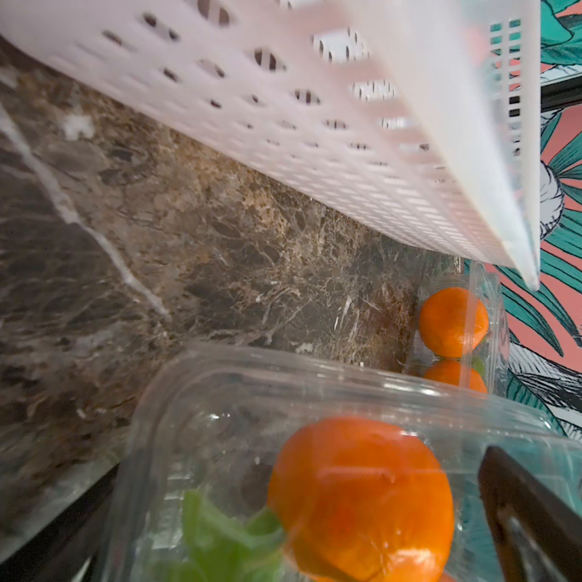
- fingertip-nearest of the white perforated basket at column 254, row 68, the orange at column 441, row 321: The white perforated basket
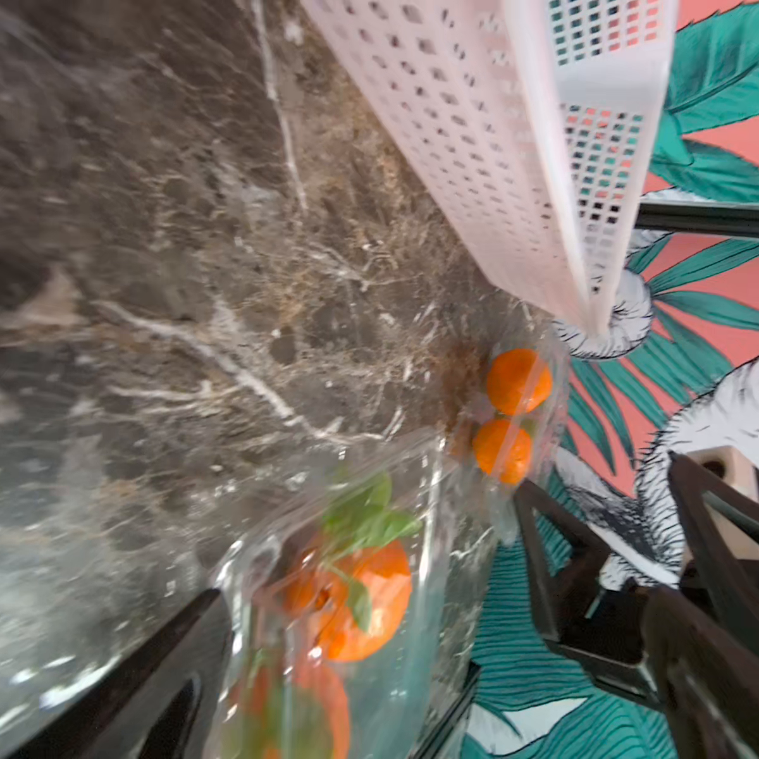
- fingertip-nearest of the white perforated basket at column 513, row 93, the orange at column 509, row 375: The white perforated basket
